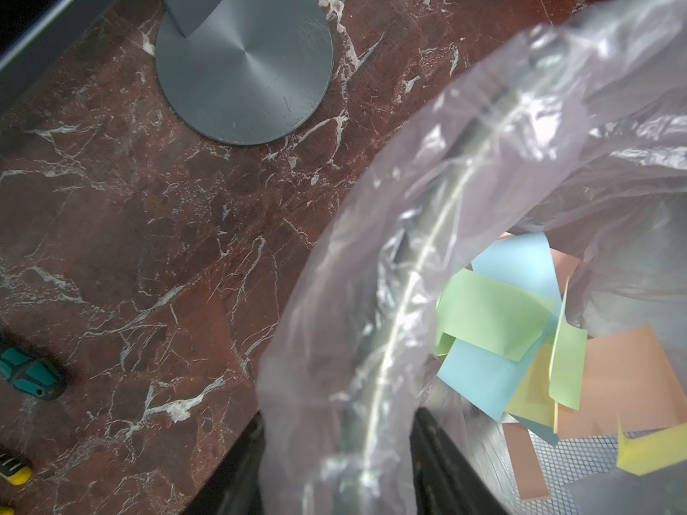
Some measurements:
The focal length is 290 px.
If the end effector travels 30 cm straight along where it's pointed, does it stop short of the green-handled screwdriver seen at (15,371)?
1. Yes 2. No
2

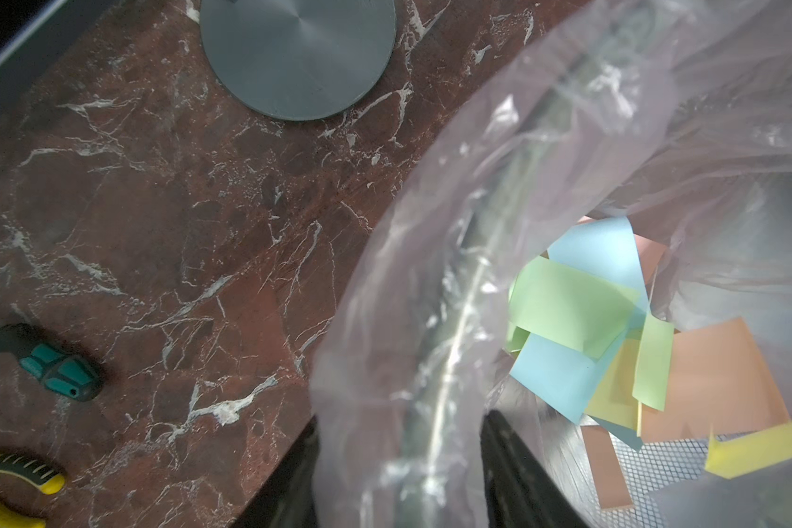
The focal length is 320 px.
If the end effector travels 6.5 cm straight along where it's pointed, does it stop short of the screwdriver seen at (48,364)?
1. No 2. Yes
2

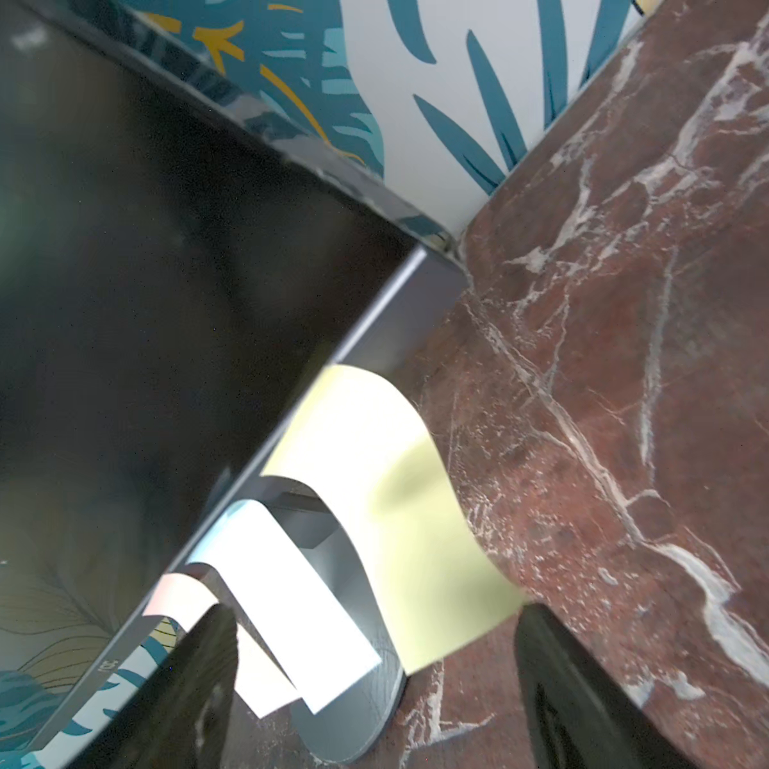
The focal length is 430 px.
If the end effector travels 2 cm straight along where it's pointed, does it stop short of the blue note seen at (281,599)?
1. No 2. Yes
2

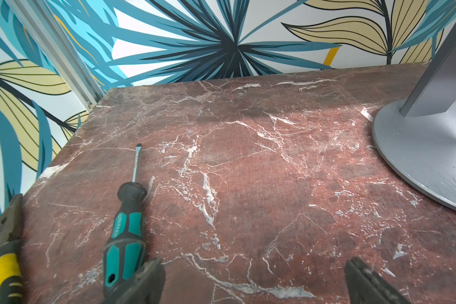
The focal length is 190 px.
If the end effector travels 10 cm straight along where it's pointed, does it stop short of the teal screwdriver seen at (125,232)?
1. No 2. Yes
1

